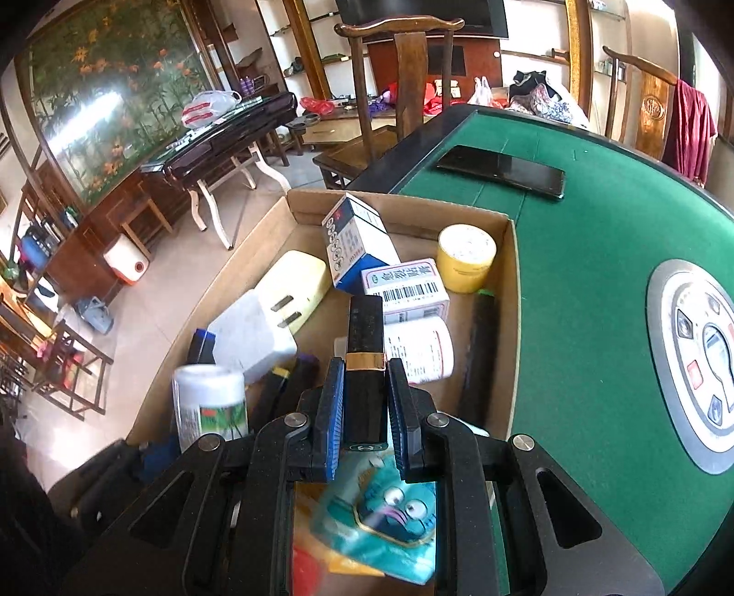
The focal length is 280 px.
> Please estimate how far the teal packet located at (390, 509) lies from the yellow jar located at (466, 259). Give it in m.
0.145 m
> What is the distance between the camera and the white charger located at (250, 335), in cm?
15.4 cm
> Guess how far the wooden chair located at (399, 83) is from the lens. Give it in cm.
63.2 cm
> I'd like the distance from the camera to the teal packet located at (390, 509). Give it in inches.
3.3 in
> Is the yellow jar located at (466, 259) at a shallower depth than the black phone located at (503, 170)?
yes
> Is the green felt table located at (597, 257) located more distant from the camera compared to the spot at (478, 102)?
no
